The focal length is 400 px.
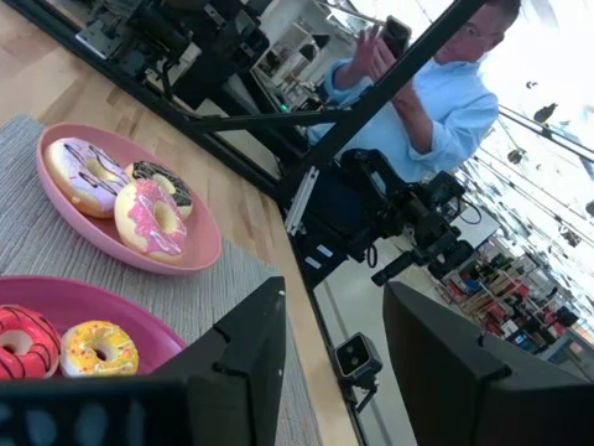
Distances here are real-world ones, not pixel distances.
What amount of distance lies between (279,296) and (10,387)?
0.201 feet

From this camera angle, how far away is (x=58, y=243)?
1.041 feet

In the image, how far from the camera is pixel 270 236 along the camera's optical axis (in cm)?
66.3

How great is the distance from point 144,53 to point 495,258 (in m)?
3.62

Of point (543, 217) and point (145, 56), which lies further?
point (543, 217)

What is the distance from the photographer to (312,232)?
0.88 meters

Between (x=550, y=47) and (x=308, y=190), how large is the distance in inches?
154.84

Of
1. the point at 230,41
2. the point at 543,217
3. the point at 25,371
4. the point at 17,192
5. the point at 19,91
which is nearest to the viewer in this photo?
the point at 25,371

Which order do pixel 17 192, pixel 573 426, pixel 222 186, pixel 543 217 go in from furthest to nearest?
pixel 543 217 → pixel 222 186 → pixel 17 192 → pixel 573 426

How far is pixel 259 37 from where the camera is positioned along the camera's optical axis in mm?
567

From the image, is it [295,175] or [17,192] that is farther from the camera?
[295,175]

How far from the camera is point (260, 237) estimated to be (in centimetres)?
62.7

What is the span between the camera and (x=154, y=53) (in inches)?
25.91

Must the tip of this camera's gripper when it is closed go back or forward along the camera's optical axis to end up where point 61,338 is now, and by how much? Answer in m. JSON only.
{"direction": "forward", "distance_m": 0.141}

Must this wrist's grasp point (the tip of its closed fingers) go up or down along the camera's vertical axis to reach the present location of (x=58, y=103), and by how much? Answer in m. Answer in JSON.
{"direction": "up", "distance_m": 0.160}

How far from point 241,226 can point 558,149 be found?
398.5 centimetres

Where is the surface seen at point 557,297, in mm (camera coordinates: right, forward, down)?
(2226, 3351, 641)

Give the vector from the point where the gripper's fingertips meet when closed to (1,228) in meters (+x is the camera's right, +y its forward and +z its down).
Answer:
(-0.223, 0.178, -0.016)

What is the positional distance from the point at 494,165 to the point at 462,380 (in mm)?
4460

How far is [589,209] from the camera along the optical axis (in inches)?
138.86

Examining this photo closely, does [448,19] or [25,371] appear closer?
[25,371]

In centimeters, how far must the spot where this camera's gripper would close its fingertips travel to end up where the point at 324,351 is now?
42.8

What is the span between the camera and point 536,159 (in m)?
3.80

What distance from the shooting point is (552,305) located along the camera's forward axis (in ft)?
10.95

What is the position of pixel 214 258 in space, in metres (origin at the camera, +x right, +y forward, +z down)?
(-0.084, 0.412, 0.036)

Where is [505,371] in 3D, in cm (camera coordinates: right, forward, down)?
(3.2, 6.0, 2.3)

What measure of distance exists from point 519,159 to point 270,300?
14.441 feet
